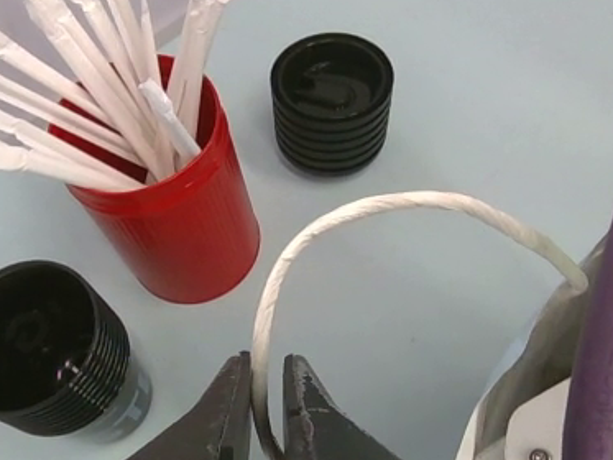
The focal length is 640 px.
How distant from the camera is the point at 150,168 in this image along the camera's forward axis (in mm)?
435

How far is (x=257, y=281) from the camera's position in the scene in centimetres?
48.9

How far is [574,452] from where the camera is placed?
95 millimetres

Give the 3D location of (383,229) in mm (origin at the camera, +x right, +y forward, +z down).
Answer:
(59, 502, 0)

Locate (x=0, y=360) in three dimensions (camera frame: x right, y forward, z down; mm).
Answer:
(-183, 367, 78)

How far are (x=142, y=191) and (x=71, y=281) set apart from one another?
0.06m

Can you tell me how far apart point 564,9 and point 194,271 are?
0.41 m

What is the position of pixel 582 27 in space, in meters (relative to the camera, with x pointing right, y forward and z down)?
(0.238, 0.587, -0.174)

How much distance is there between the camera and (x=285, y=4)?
0.63 meters

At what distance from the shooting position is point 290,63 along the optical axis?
49.4 cm

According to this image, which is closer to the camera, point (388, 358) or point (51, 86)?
point (51, 86)

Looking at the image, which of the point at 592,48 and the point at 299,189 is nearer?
the point at 299,189

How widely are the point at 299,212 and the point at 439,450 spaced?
20.9 cm

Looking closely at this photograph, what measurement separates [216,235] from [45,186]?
213mm

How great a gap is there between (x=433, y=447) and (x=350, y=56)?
0.958 feet

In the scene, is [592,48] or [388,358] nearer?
[388,358]

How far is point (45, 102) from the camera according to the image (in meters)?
0.38

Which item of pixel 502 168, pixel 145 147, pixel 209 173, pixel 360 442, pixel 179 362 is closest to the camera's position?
pixel 360 442

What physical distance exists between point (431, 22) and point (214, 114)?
0.951ft

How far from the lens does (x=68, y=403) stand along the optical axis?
0.33m

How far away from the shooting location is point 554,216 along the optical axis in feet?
1.63

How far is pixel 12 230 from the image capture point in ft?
1.74

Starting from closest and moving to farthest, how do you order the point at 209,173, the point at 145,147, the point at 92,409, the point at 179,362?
the point at 92,409 < the point at 209,173 < the point at 145,147 < the point at 179,362
